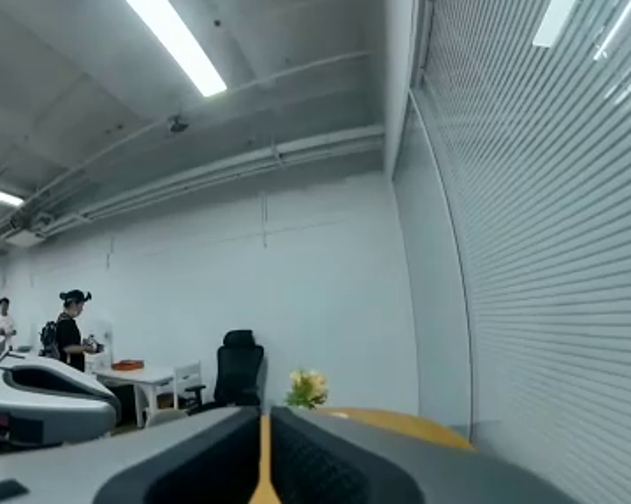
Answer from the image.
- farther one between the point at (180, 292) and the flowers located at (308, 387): point at (180, 292)
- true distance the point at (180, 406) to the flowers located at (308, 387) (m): 1.96
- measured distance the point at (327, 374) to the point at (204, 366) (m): 1.37
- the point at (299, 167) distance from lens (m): 3.10
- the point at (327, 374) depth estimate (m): 2.43
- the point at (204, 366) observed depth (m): 2.61
